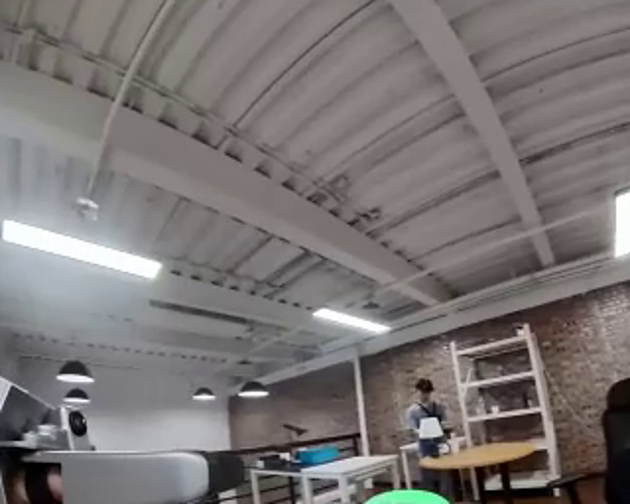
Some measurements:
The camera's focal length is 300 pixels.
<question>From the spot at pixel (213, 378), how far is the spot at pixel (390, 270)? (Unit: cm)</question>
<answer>496.1</answer>
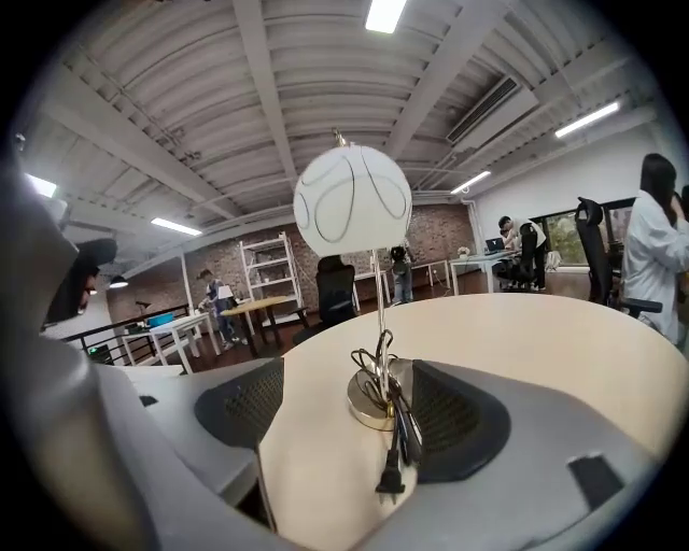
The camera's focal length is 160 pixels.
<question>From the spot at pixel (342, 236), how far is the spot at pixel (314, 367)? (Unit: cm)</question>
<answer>38.2</answer>
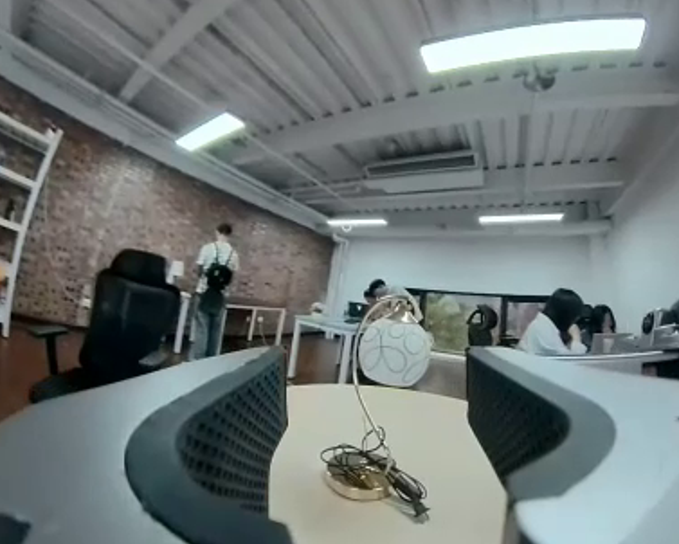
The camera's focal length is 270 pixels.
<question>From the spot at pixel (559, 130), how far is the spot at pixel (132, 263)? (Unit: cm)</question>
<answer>393.8</answer>
